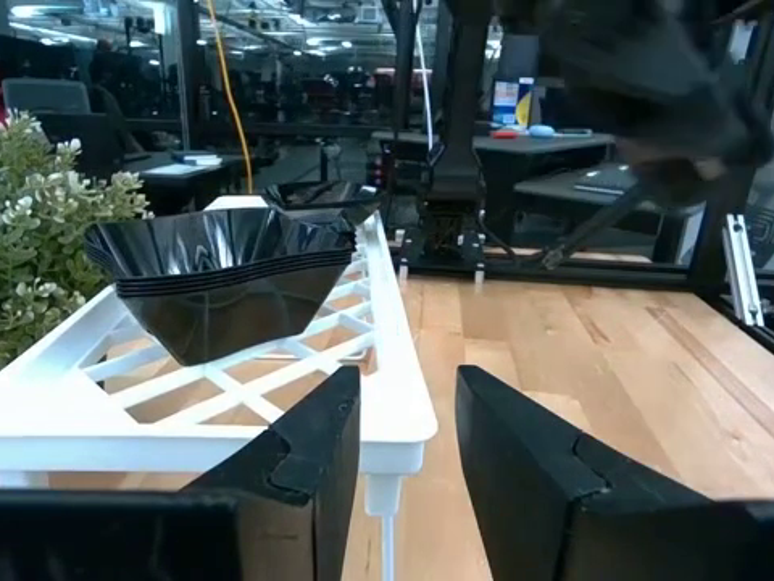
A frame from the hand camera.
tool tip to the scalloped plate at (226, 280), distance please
roughly 89 millimetres
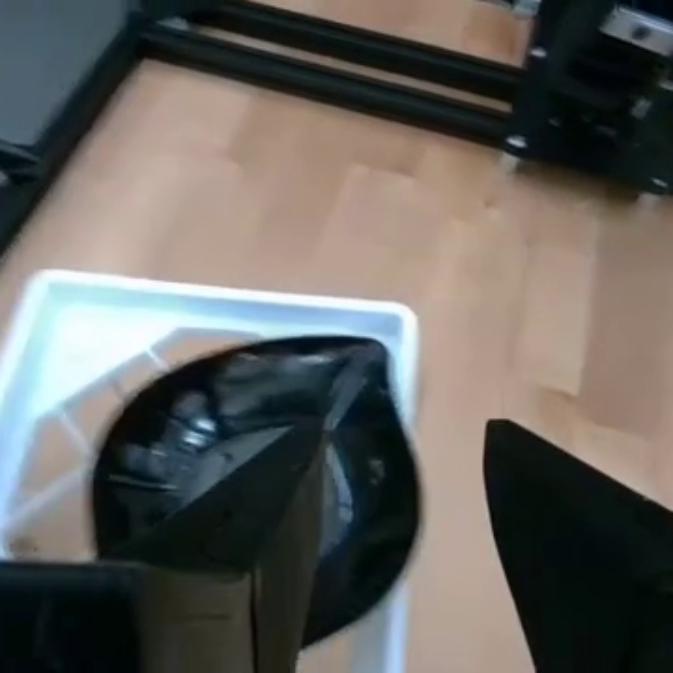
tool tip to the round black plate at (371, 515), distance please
roughly 61 millimetres
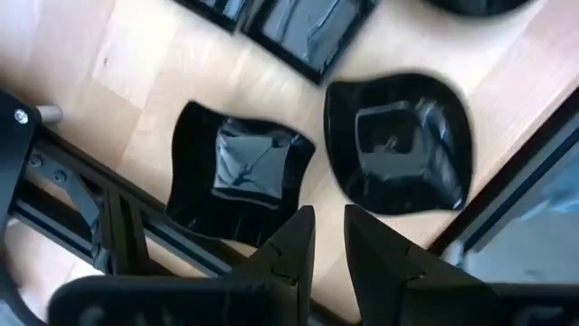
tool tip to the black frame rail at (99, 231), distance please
roughly 159 millimetres
